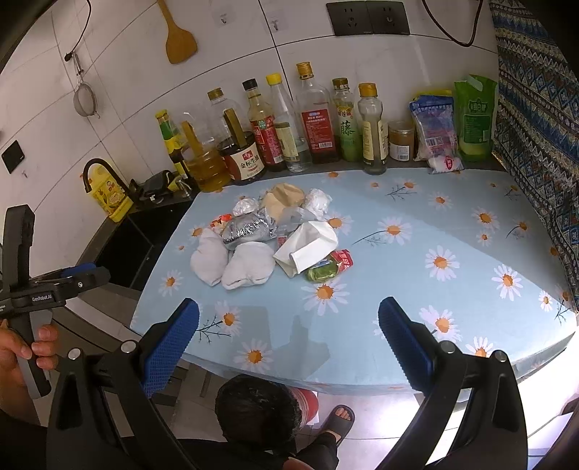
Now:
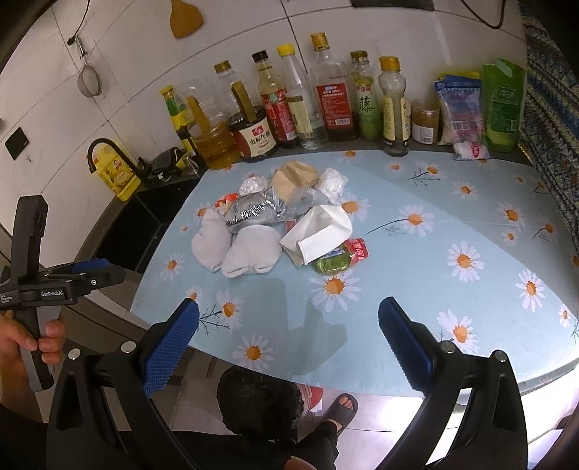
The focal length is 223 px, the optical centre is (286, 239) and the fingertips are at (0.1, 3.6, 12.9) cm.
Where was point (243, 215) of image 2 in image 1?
[239, 233]
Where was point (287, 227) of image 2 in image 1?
[279, 243]
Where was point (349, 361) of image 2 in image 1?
[342, 357]
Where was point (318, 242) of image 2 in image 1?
[309, 253]
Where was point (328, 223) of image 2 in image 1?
[316, 237]
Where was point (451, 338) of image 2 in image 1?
[435, 330]
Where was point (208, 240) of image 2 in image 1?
[207, 257]
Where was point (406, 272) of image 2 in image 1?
[388, 276]
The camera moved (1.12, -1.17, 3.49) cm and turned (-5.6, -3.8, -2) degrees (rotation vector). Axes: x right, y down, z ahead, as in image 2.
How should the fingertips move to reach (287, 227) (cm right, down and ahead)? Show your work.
Match in image 1: (279, 243)
Lens distortion: small
Corrected for the turn = (279, 243) rotated by (5.6, 3.8, 2) degrees = (294, 221)
Shift in x = 294 - 287 = 7 px, too small to triangulate
Depth by eye ~ 33.5 cm
Right of the camera ~ 0.0 cm
Down from the camera ~ -1.8 cm
From the fingertips = (right, down, depth) - fingertips = (0.0, -1.8, 33.5) - (0.1, 3.6, 12.9) = (-0.1, -5.4, 20.6) cm
Would the fingertips close on that exact spot? no
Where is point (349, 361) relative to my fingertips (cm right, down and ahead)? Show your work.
Match in image 1: (342, 357)
Lens distortion: noticeable, but triangulation still works here
Corrected for the turn = (342, 357) rotated by (5.6, 3.8, 2) degrees = (351, 334)
Shift in y = 334 - 361 = -27 px
Pixels from centre = 334 - 239 = 95 px
Depth = (focal length * move down - pixels from centre * move ahead) / shift = (223 * (-1.17) - 95 * 3.49) / (-27) = (-260.91 - 331.55) / (-27) = -592.46 / (-27) = 21.9 cm
Right of the camera ~ 7.1 cm
Down from the camera ~ 13.8 cm
From the fingertips = (right, down, depth) - fingertips = (7.1, 13.8, 21.9) - (0.1, 3.6, 12.9) = (7.0, 10.2, 9.0) cm
Would the fingertips close on that exact spot? no
